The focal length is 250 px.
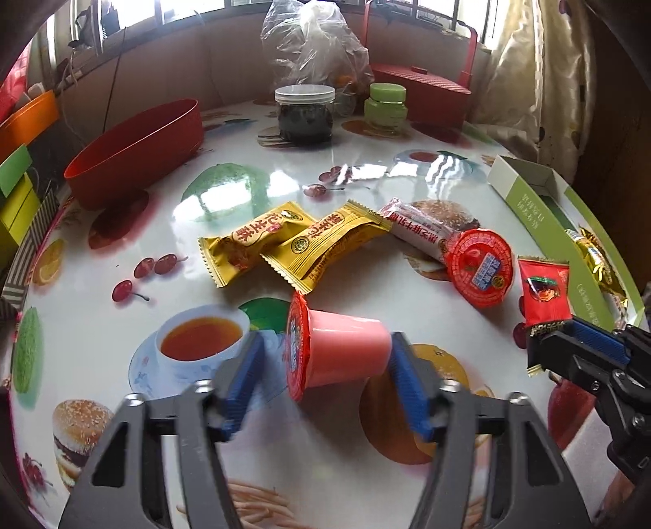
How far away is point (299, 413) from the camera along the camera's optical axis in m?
0.10

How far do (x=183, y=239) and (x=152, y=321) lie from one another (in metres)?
0.07

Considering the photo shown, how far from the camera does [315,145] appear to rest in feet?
0.83

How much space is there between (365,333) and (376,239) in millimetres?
89

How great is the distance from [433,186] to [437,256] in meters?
0.10

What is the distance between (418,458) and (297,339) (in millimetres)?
86

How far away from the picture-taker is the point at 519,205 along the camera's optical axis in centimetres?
19.0

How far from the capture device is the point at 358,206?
0.556 feet

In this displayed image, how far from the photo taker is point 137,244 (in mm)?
164

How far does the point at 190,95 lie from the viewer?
0.34 m

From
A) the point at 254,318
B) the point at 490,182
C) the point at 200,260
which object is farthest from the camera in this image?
the point at 490,182

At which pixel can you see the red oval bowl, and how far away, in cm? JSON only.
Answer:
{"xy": [138, 155], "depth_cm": 18.1}

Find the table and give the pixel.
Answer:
(102, 326)

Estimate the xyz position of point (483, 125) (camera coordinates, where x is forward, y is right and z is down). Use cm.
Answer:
(50.1, 44.7, -41.5)

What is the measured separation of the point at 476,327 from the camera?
131mm

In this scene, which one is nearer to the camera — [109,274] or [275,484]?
[275,484]

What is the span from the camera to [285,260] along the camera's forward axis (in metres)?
0.14

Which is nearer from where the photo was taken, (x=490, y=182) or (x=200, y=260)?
(x=200, y=260)

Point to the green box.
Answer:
(541, 204)

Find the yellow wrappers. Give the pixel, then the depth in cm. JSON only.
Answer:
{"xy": [293, 244], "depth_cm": 14.6}

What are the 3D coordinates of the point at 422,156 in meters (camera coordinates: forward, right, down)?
(0.252, 0.115, -0.136)
